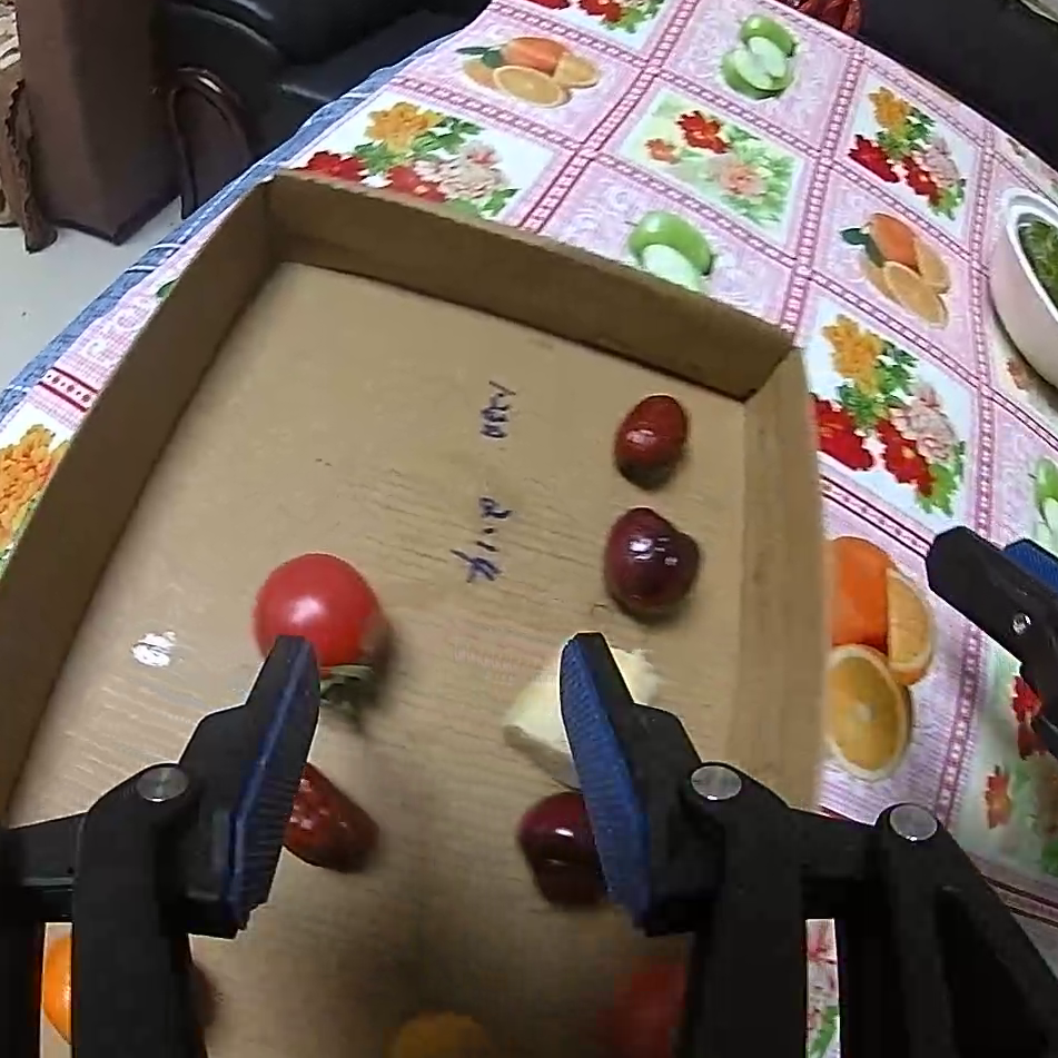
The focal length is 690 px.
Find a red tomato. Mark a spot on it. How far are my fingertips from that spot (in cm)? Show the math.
Where the fingertips would meet: at (436, 653), depth: about 13.1 cm
Red tomato: at (319, 601), depth: about 15.8 cm
Ahead = object depth - fingertip depth = 15.8 - 13.1 = 2.7 cm
Right of the fingertips: about -2.7 cm
Down from the fingertips: about -0.5 cm
Straight-line distance = sqrt(ahead^2 + right^2 + down^2) = sqrt(2.7^2 + (-2.7)^2 + (-0.5)^2) = 3.9 cm
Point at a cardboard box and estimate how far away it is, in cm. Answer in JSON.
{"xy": [302, 401], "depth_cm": 22.0}
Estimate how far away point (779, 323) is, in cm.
27.7
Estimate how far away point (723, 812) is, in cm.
7.0
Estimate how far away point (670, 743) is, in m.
0.09
